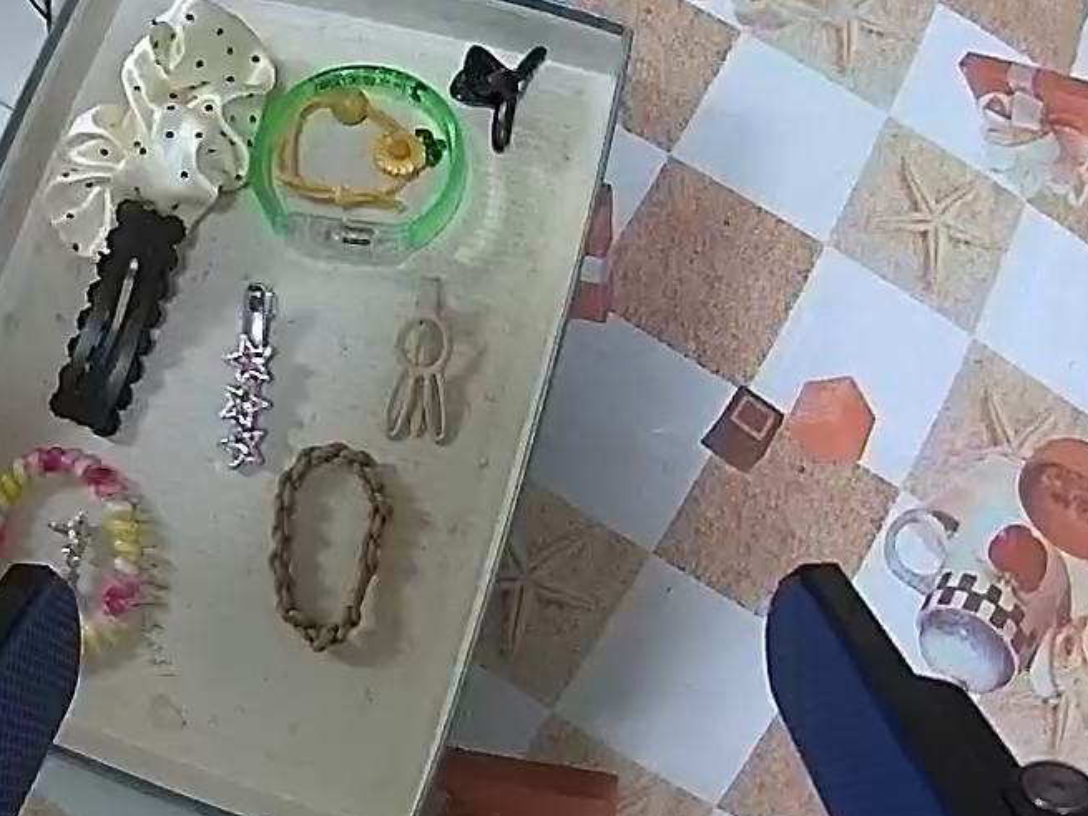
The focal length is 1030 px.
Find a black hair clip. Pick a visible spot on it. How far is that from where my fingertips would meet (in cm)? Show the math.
Where the fingertips would meet: at (429, 593), depth ≈ 12.9 cm
Black hair clip: at (117, 316), depth ≈ 34.7 cm
Ahead = object depth - fingertip depth = 34.7 - 12.9 = 21.8 cm
Right of the fingertips ≈ -10.7 cm
Down from the fingertips ≈ -3.5 cm
Total distance = √(ahead² + right² + down²) = √(21.8² + (-10.7)² + (-3.5)²) = 24.5 cm
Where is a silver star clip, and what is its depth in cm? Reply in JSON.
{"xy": [253, 383], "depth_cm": 34.2}
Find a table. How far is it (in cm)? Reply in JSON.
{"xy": [947, 9], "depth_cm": 37.2}
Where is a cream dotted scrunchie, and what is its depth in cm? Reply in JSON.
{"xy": [166, 125], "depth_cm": 33.2}
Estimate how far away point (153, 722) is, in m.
0.318
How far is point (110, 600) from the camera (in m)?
0.323
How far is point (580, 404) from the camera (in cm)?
34.3
